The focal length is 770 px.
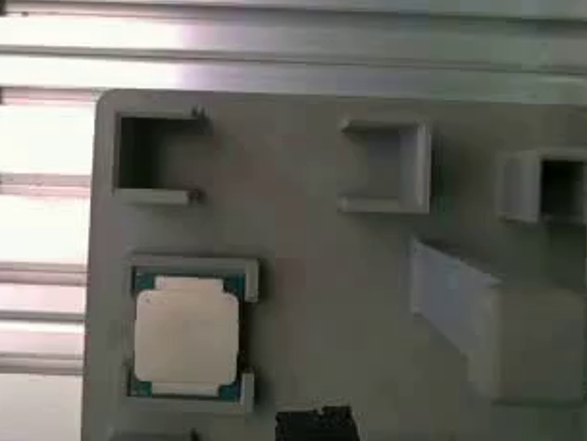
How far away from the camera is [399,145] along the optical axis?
33.6cm

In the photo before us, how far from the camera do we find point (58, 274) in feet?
1.132

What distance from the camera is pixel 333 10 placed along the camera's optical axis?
33.8 cm

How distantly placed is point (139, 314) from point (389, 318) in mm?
108

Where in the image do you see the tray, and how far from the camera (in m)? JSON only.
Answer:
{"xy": [305, 239], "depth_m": 0.338}

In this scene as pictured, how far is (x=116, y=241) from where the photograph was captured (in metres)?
0.335

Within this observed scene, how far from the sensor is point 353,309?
1.117 ft

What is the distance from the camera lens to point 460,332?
266mm

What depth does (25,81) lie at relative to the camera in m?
0.338

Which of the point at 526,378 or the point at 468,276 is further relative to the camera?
the point at 468,276

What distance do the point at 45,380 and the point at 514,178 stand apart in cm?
22.3

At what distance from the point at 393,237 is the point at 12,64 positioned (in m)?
0.188

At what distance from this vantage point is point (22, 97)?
34.0cm

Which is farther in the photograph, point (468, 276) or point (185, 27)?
point (185, 27)

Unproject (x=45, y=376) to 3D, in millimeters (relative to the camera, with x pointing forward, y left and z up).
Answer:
(347, 111, -69)

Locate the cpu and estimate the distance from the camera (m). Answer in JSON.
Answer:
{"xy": [189, 334], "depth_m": 0.325}

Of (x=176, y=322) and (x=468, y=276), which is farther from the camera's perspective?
(x=176, y=322)

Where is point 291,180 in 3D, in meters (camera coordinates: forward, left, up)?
(0.336, 0.001, 0.018)

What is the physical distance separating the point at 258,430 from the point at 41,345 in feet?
0.341
